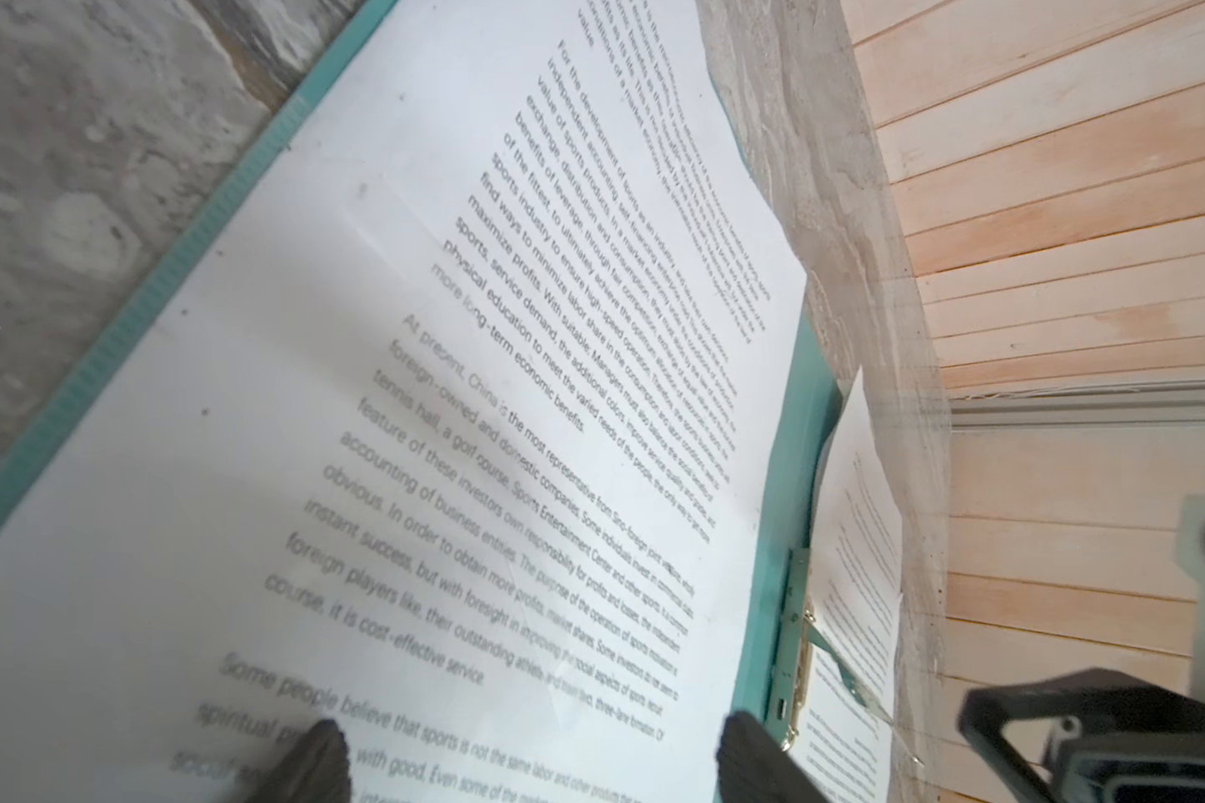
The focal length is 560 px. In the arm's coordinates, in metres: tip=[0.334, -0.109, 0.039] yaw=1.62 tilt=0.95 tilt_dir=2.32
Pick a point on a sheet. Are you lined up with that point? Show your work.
Sheet: at (394, 506)
Spot straight below the gripper: (430, 707)
Error right in the image ≈ -0.010 m
Error up in the image ≈ 0.038 m
Image right, in the arm's axes = (cos(yaw), sin(yaw)) = (cos(1.62), sin(1.62)) = (-0.049, 0.999)
Image up, in the arm's axes = (-sin(yaw), cos(yaw)) = (-0.999, -0.049)
Move = error right · image right + error up · image up = -0.010 · (-0.049, 0.999) + 0.038 · (-0.999, -0.049) = (-0.037, -0.012) m
Goal = tip + move = (0.334, -0.109) + (-0.037, -0.012) = (0.297, -0.121) m
Length of the move = √((-0.037)² + (-0.012)²) = 0.039 m
Lined up (within 0.02 m)? 0.039 ≥ 0.02, so no
